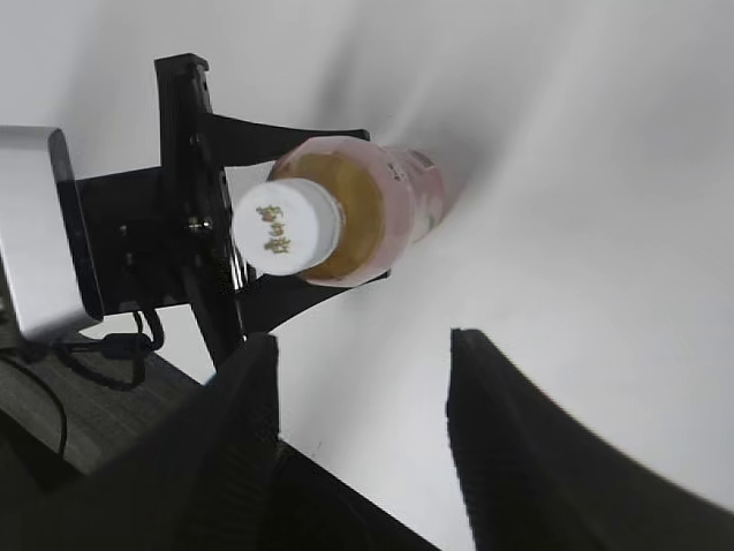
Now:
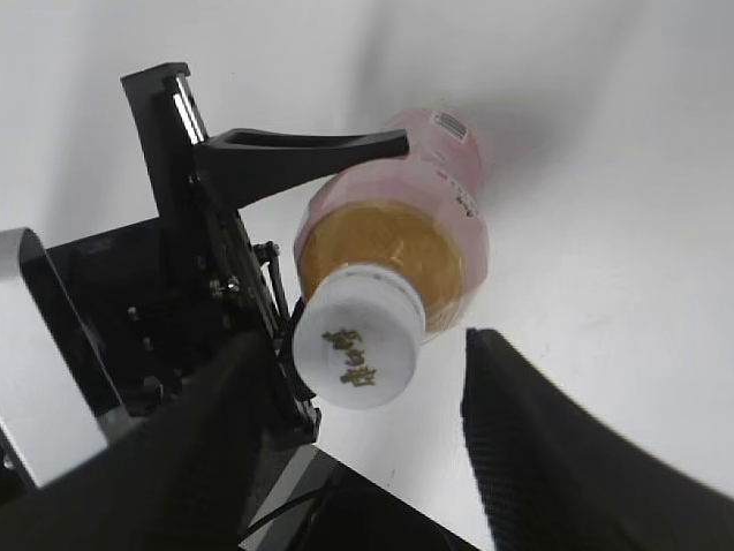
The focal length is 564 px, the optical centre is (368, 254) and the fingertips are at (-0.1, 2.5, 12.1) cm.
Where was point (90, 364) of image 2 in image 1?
[86, 266]
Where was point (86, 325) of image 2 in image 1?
[87, 233]
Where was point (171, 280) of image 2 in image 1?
[158, 209]
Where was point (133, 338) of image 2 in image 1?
[118, 253]
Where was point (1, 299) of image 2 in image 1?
[29, 163]
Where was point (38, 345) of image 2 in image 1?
[51, 227]
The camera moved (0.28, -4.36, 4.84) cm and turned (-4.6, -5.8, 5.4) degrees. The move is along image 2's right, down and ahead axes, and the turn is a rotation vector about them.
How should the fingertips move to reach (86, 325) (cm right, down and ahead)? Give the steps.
Same point in image 1: (87, 233)
Lens distortion: small
Without the rotation = (87, 233) rotated by (4.6, 5.8, -5.4) degrees = (151, 212)
Disparity in y = 212 − 325 = -113 px
Pixels from centre = 212 − 254 = -42 px
Depth = (focal length × move down − pixels from centre × move ahead) / disparity = (564 × (-4.36) − (-42) × 4.84) / (-113) = (-2459.04 − (-203.28)) / (-113) = -2255.76 / (-113) = 20.0 cm
Right of the camera = (x − centre x) × depth / focal length = (86 − 368) × 20.0 / 564 = -10.0 cm
Down from the camera = (y − centre y) × depth / focal length = (325 − 254) × 20.0 / 564 = 2.5 cm
Offset = (right, down, depth) − fingertips = (-10.0, 2.5, 20.0) − (-0.1, 2.5, 12.1) = (-9.9, 0.0, 7.9) cm
Would closing now pinch that exact spot? no
